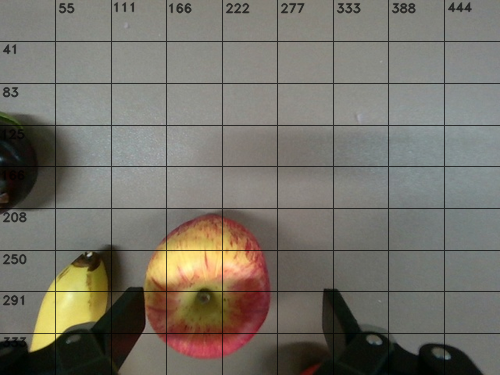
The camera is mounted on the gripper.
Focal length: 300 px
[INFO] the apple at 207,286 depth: 15.2 cm
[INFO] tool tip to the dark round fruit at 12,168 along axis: 0.8 cm
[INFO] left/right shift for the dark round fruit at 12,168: 12.3 cm left
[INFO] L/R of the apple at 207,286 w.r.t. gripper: left
